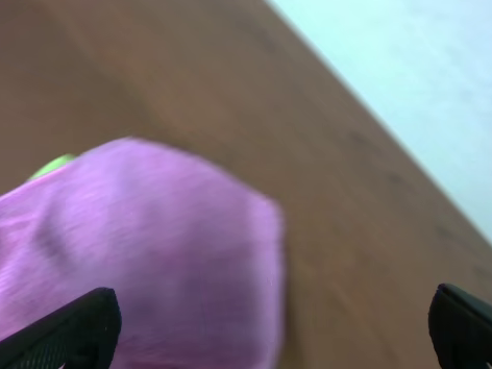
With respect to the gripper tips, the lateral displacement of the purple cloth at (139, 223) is 7.1 centimeters left.
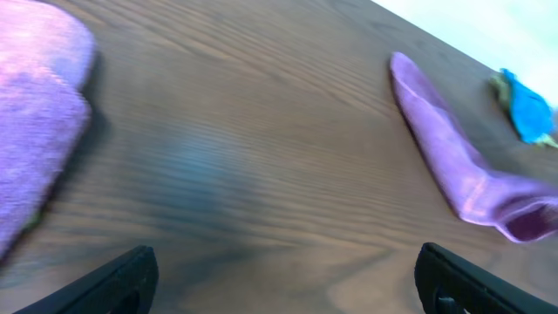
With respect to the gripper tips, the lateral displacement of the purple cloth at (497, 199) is 25.8 centimeters right.
